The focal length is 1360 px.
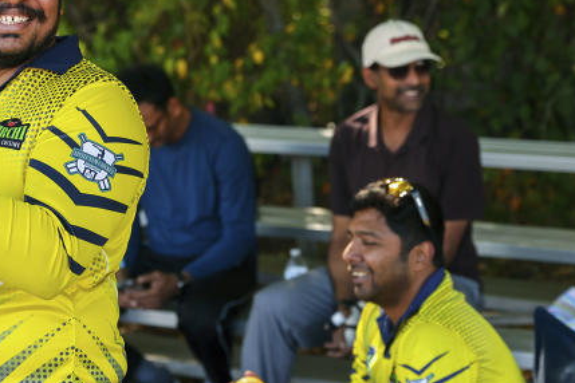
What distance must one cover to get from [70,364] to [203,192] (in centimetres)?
361

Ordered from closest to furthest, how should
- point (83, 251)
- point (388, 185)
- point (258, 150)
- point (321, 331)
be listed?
1. point (83, 251)
2. point (388, 185)
3. point (321, 331)
4. point (258, 150)

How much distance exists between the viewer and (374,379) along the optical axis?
3.94 metres

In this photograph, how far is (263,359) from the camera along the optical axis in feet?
18.0

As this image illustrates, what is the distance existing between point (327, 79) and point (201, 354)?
3318 mm

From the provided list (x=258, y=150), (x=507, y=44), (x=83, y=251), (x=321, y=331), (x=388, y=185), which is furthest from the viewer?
(x=507, y=44)

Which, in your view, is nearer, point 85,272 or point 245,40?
point 85,272

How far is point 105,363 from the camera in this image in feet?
7.81

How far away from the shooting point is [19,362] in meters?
2.31

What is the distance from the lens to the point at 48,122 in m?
2.28

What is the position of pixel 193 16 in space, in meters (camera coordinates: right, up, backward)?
(-0.62, 1.16, -8.98)

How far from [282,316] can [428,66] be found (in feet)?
3.91

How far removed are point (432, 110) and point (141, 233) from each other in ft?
4.90

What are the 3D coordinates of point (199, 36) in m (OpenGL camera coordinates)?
(-0.59, 1.04, -9.05)

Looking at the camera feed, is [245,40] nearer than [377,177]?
No

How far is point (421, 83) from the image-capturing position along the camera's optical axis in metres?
5.55

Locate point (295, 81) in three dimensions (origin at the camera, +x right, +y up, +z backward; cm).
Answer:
(5, 72, -887)

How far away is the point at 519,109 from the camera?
27.5 ft

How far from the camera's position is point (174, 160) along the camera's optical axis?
592cm

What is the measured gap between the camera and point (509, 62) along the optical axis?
8.45 meters

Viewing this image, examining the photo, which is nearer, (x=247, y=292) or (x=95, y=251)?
(x=95, y=251)

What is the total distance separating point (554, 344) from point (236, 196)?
2.12m

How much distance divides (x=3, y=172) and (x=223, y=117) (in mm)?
7196
